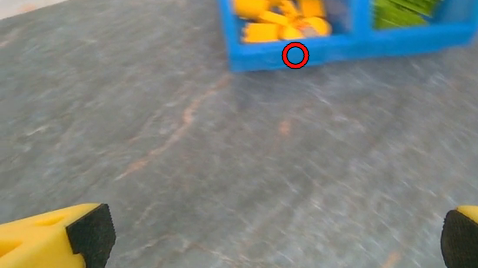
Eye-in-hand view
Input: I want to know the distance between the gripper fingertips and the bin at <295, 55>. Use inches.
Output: 12 inches
